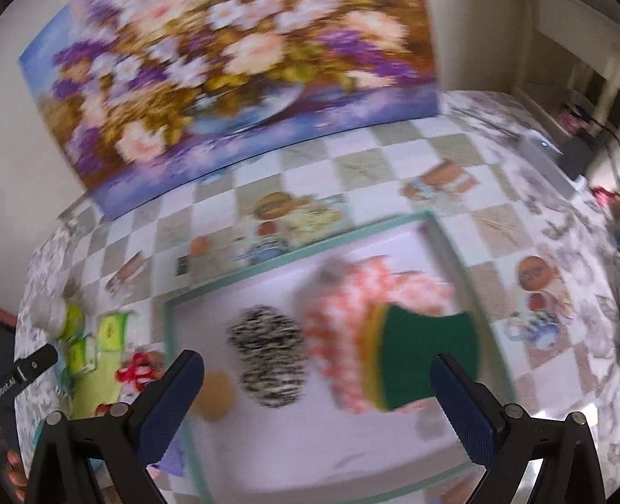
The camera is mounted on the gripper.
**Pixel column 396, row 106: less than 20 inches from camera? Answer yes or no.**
yes

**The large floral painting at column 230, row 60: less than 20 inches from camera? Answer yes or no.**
yes

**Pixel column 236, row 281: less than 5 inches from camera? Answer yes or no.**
no

